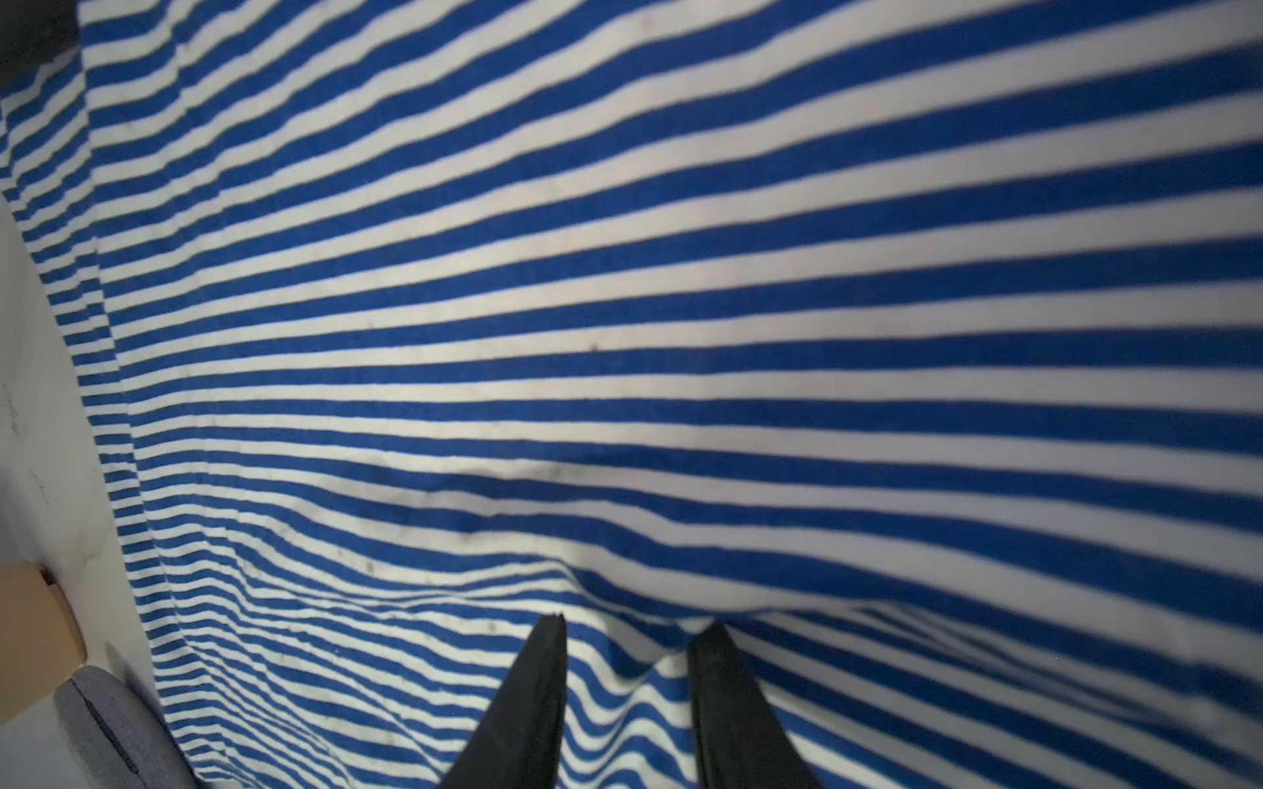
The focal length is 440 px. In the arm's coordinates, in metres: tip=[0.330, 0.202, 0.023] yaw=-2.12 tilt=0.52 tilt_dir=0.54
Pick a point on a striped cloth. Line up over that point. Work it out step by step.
Striped cloth: pixel (642, 316)
Going straight down, the gripper lands at: (630, 619)
Offset right in the image ≈ 0.002 m
Offset up in the image ≈ 0.062 m
Image right, in the arm's axes = (cos(yaw), sin(yaw)) = (cos(-2.12), sin(-2.12)) = (-0.522, -0.853)
Image up, in the arm's axes = (-sin(yaw), cos(yaw)) = (0.853, -0.522)
Move = offset right × image right + offset up × image up = 0.002 × (-0.522, -0.853) + 0.062 × (0.853, -0.522) = (0.052, -0.034) m
Goal = tip + move = (0.330, 0.202) + (0.052, -0.034) = (0.382, 0.168) m
Length of the move = √(0.052² + (-0.034)²) = 0.062 m
Lined up before moving (within 0.02 m)? 0.062 ≥ 0.02, so no
